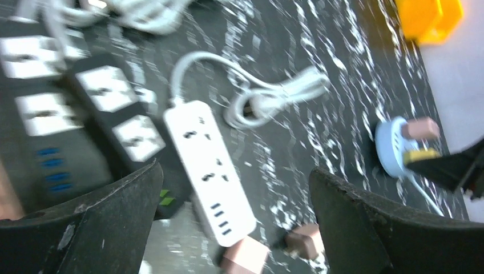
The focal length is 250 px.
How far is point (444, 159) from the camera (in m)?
0.374
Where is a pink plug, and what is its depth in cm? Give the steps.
Position in the image: (420, 128)
Edge pixels: (420, 119), (420, 139)
Span in pixels = 139 - 119 = 20 px
Real span: about 3.6 cm
Distance from the camera = focal length * real span / span in pixels = 250 * 3.6 / 20 = 45.0 cm
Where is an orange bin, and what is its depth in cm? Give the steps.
Position in the image: (431, 17)
Edge pixels: (401, 22), (459, 22)
Span in pixels = 459 - 401 = 58 px
Real span: about 12.9 cm
Distance from the camera = focal length * real span / span in pixels = 250 * 12.9 / 58 = 55.6 cm
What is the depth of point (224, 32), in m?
0.337
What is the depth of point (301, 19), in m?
0.414
